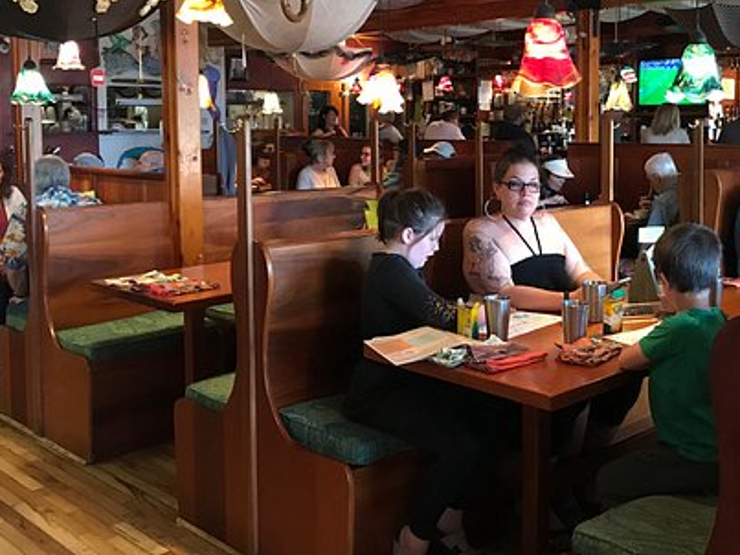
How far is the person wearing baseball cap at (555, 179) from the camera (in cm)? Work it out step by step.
Edges: (558, 157), (557, 206)
Real size ≈ 36.1 cm
Size in pixels = sqrt((558 - 557)^2 + (206 - 157)^2) = 49 px
Focal length ≈ 920 px
Distance = focal length * real size / size in pixels = 920 * 36.1 / 49 = 677.8 cm
